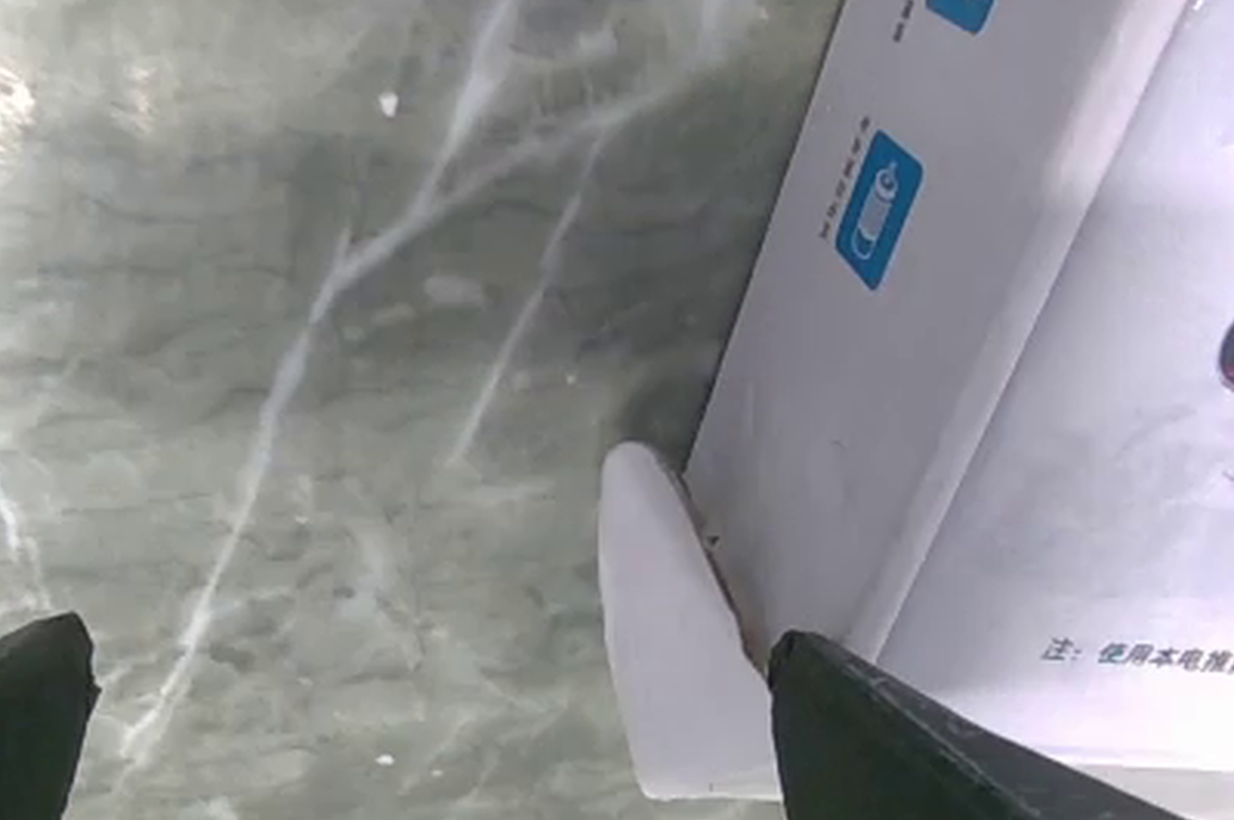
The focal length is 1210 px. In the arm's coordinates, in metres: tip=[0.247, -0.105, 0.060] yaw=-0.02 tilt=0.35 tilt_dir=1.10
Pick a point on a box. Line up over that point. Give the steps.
Box: pixel (1099, 377)
Where the gripper would land: (392, 438)
Offset right in the image ≈ 0.071 m
Offset up in the image ≈ 0.038 m
Image right, in the arm's axes = (cos(yaw), sin(yaw)) = (cos(-0.02), sin(-0.02)) = (1.000, -0.020)
Image up, in the arm's axes = (-sin(yaw), cos(yaw)) = (0.020, 1.000)
Move = offset right · image right + offset up · image up = 0.071 · (1.000, -0.020) + 0.038 · (0.020, 1.000) = (0.072, 0.037) m
New position = tip + move = (0.247, -0.105) + (0.072, 0.037) = (0.319, -0.068) m
Length of the move = √(0.072² + 0.037²) = 0.081 m
Already lined up (within 0.02 m)? 0.081 ≥ 0.02, so no
